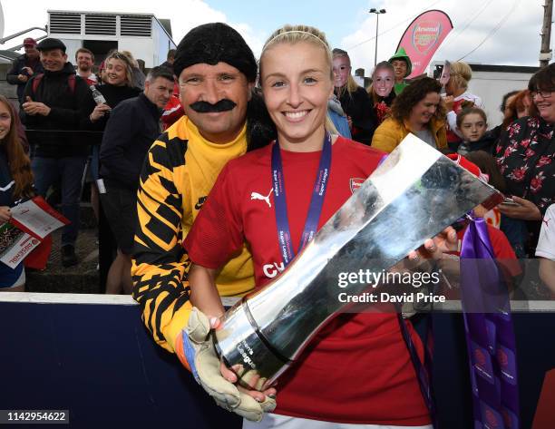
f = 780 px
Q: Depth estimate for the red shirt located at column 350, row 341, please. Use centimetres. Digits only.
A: 157.0
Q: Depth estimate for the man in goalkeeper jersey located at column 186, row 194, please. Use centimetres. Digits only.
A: 183.8
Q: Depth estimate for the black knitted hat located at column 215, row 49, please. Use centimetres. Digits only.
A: 180.6
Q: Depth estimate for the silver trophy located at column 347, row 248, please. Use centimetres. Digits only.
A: 139.0
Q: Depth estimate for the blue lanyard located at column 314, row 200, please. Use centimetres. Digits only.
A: 156.6
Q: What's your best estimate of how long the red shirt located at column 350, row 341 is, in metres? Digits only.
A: 0.619
